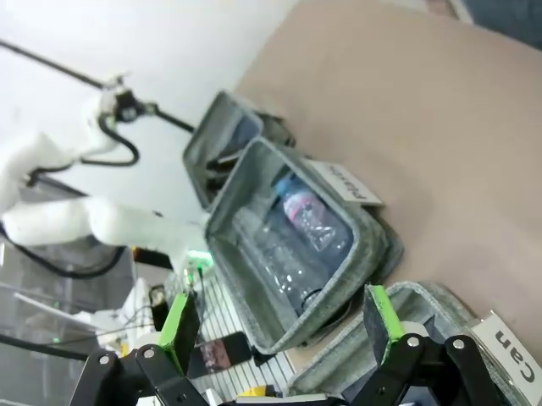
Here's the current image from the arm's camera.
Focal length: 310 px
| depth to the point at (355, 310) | 40 centimetres |
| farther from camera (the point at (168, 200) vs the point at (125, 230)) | the point at (168, 200) |
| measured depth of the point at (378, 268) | 39 centimetres |
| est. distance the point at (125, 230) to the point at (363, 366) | 70 centimetres |
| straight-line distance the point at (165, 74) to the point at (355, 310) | 119 centimetres |
